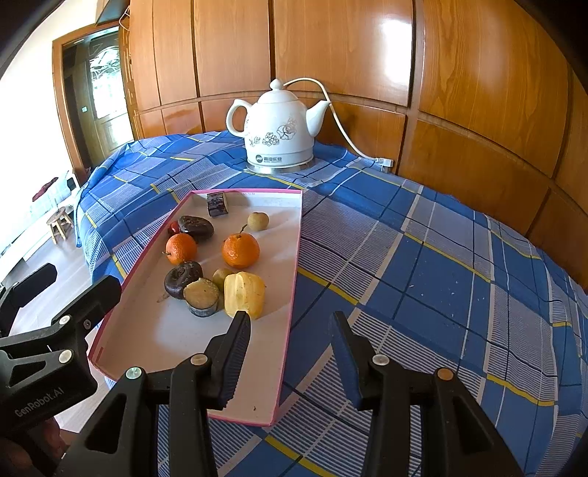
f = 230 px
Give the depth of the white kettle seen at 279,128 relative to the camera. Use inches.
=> That's 14.9in.
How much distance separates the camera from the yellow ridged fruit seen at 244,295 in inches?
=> The yellow ridged fruit seen at 244,295 sits about 7.8in away.
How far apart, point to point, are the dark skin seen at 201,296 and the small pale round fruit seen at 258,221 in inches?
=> 5.2in or so.
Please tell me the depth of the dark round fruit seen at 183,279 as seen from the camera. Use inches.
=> The depth is 8.3in.
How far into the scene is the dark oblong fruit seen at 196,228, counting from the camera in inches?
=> The camera is 10.4in from the dark oblong fruit seen at 196,228.
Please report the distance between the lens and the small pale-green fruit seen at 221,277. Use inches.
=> I'd say 8.5in.
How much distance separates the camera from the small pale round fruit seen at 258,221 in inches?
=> It's about 11.4in away.
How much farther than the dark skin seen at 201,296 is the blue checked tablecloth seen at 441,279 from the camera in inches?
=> Approximately 2.1in.
